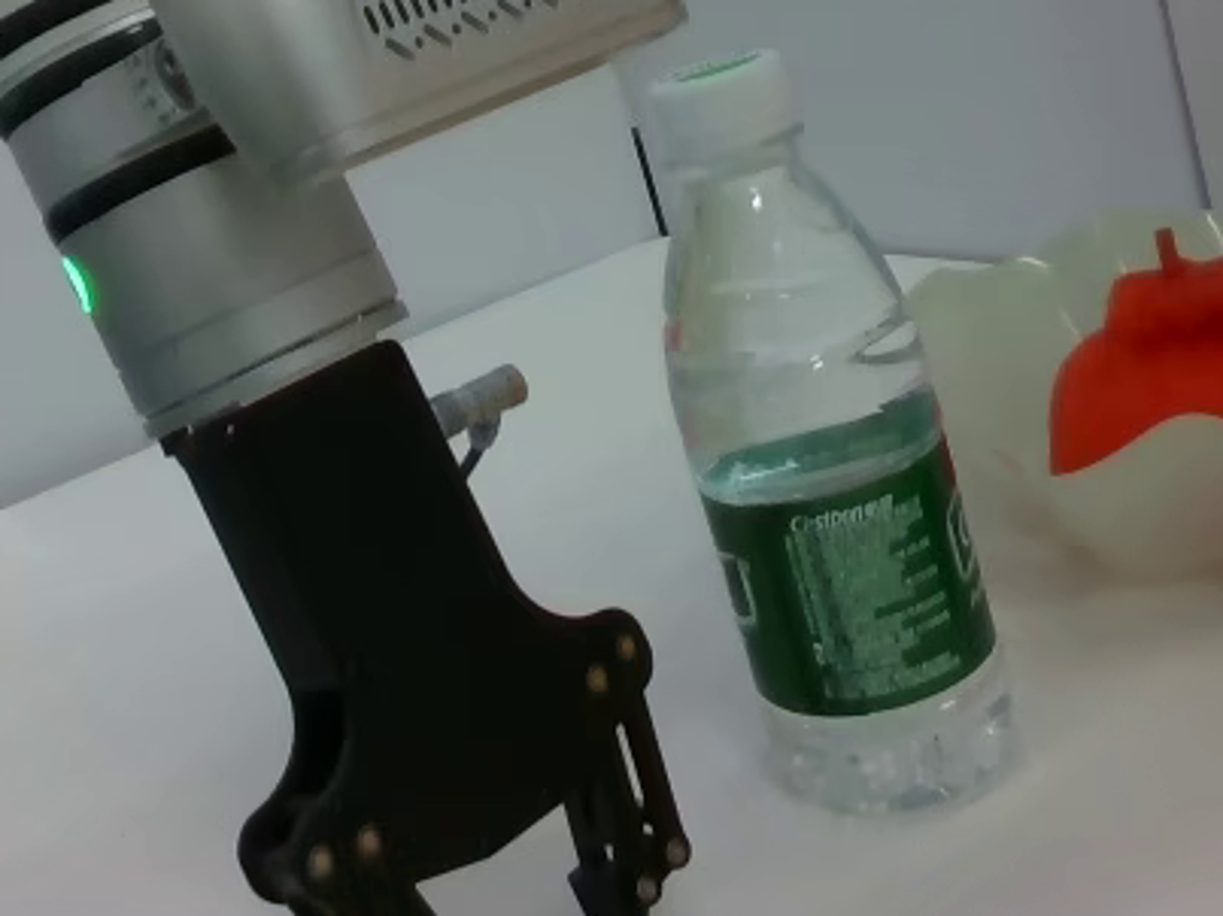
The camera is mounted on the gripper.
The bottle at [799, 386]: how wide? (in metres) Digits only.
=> 0.059
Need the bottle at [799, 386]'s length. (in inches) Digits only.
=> 7.2
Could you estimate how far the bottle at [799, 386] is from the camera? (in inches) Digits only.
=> 16.4
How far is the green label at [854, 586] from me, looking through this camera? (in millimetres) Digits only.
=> 423
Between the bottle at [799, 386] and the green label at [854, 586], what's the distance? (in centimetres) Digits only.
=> 4.8
